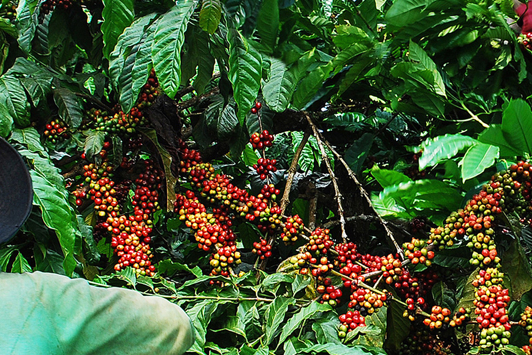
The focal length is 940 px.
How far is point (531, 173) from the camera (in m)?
1.806
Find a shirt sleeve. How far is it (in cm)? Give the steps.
Location: (116, 326)
Endpoints: (52, 312), (192, 342)
Size in pixels = √((192 - 52)² + (342 - 312)²) = 143 px
Physical size ≈ 22.6 cm
Distance from the camera = focal length · physical size / size in pixels = 940 · 22.6 / 143 = 148.6 cm
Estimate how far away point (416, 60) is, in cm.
192.3
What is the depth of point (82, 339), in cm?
146.9
